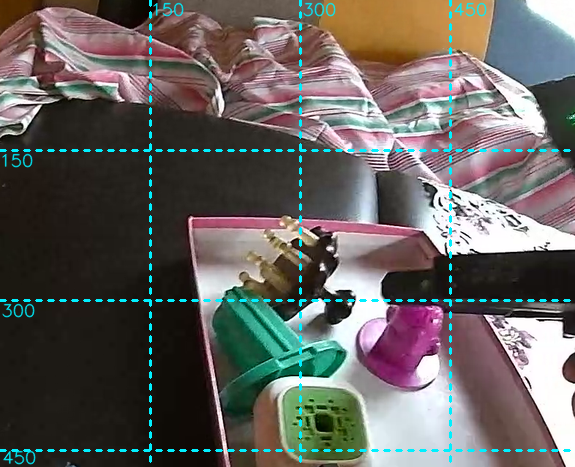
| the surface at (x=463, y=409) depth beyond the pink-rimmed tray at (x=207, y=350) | 4.6 centimetres |
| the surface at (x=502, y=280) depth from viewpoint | 16.0 centimetres |
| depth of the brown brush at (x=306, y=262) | 24.9 centimetres |
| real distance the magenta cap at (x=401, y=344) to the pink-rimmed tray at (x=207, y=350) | 11.8 centimetres |
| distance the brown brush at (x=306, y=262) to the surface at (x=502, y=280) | 11.5 centimetres |
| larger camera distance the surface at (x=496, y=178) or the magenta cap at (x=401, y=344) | the surface at (x=496, y=178) |
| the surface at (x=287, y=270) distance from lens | 25.0 centimetres |
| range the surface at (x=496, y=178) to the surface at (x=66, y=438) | 73.3 centimetres |
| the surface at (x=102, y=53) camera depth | 63.3 centimetres |
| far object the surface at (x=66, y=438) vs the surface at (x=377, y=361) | the surface at (x=377, y=361) |
